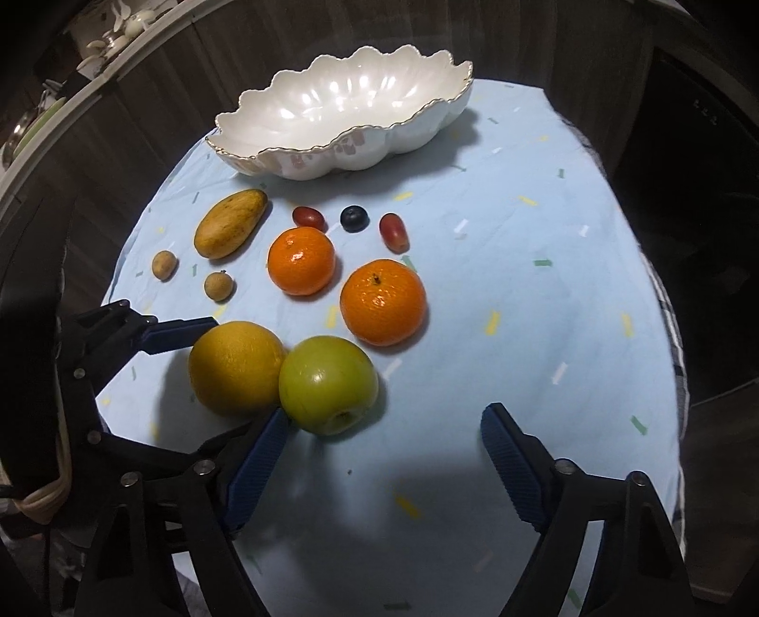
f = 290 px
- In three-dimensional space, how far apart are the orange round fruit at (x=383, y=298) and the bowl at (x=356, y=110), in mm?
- My estimate is 306 mm.
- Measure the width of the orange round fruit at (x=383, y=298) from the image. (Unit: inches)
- Something like 2 in.
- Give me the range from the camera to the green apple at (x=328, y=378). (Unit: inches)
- Looks like 5 in.
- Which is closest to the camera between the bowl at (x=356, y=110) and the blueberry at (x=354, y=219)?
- The blueberry is the nearer one.
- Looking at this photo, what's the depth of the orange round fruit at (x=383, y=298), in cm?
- The camera is 14 cm from the orange round fruit at (x=383, y=298).
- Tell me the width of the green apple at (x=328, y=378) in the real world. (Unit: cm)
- I'd say 5 cm.
